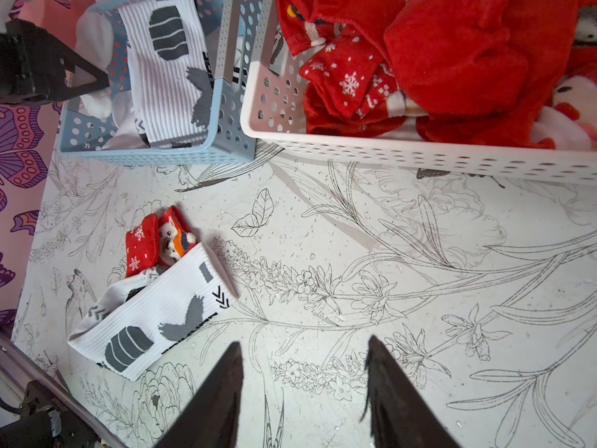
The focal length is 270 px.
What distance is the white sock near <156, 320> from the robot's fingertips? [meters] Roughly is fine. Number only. 0.31
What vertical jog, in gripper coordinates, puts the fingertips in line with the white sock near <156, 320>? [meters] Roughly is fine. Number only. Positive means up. -0.18
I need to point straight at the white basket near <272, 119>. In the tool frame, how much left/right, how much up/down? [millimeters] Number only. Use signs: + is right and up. [-32, 41]
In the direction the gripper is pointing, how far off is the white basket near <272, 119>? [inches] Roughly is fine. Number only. 8
